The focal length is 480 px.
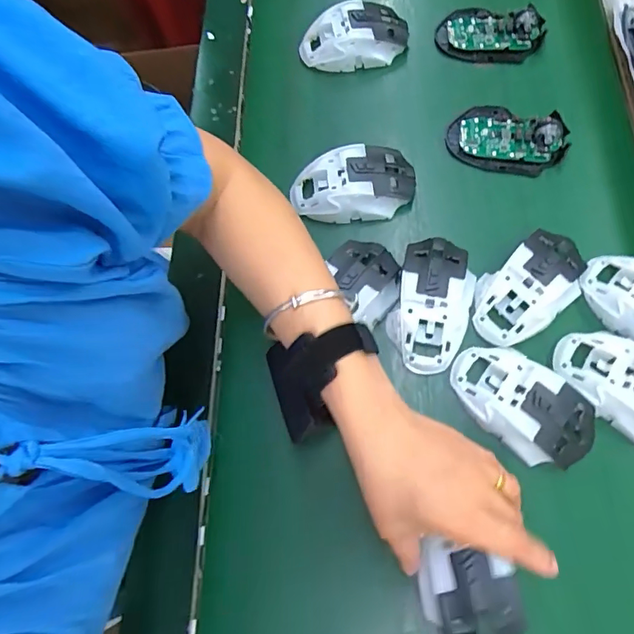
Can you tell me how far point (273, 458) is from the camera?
46.4 cm

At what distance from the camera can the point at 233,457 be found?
469mm

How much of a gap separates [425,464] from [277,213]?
191mm

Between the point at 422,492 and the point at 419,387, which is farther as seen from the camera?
the point at 419,387

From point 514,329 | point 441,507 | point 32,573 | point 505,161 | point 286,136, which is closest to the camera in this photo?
point 32,573

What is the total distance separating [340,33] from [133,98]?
1.048ft

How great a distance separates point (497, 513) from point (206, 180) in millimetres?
272

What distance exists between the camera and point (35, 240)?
8.78 inches

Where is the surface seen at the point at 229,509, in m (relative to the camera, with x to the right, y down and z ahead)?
(-0.071, 0.169, 0.466)

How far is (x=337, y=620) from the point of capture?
1.380 feet

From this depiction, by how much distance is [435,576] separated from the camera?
1.040 ft

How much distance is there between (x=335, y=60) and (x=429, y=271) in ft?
0.872

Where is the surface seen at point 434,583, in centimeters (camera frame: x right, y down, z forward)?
(8.0, 16.9, 31.6)

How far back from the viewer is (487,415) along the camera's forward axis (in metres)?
0.361

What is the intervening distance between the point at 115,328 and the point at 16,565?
0.104 m

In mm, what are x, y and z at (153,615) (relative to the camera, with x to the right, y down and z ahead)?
(-111, 212, 392)

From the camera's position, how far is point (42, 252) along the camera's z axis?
223 millimetres

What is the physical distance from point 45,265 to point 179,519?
0.256 meters

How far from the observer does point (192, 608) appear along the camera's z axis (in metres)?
0.387

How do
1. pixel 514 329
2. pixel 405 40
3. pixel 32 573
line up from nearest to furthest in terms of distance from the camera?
1. pixel 32 573
2. pixel 514 329
3. pixel 405 40

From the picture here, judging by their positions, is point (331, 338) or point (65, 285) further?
point (331, 338)

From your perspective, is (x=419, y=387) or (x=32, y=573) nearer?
(x=32, y=573)

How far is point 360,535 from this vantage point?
1.441 feet
